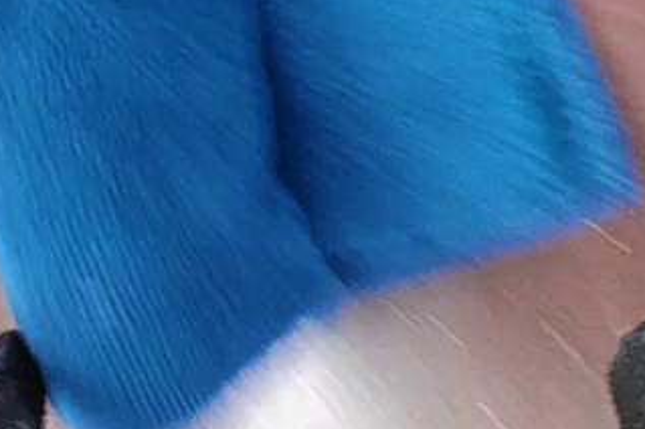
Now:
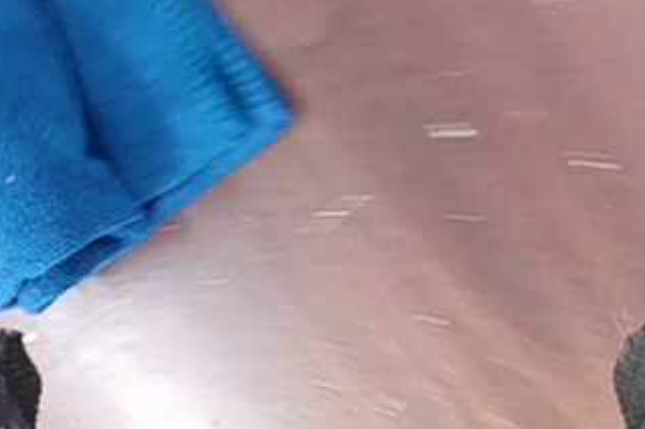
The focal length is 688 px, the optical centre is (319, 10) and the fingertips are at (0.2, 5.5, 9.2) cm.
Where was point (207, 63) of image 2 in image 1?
[521, 69]
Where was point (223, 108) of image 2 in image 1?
[536, 151]
